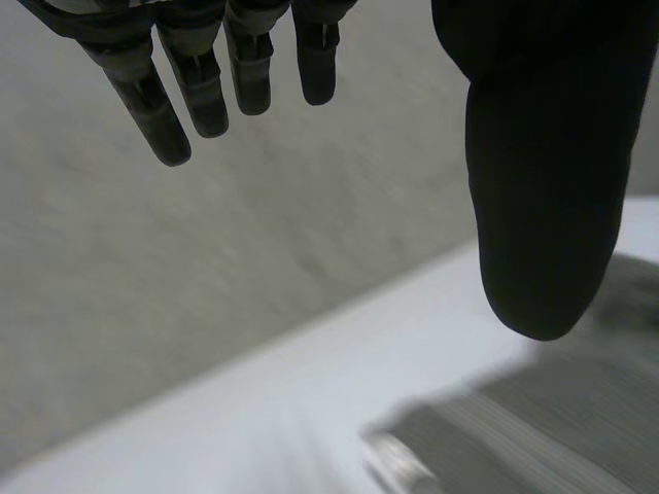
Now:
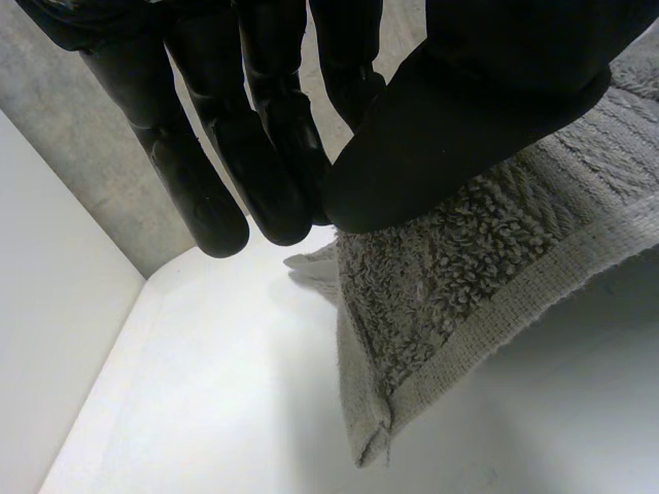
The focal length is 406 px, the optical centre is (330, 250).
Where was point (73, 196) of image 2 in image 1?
out of view
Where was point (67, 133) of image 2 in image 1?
out of view
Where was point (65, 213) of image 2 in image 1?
out of view
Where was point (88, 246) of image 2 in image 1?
out of view
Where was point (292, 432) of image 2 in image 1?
out of view
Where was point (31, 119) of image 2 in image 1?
out of view
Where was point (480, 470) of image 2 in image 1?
out of view
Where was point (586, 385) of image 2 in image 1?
out of view
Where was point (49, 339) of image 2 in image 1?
out of view
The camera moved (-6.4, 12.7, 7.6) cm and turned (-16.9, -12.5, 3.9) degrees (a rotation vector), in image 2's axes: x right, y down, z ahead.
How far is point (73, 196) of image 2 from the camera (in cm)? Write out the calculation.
In image 1: out of view, so can't triangulate
Depth ≈ 61.4 cm
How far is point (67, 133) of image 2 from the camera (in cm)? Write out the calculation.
In image 1: out of view, so can't triangulate
Depth ≈ 59.1 cm
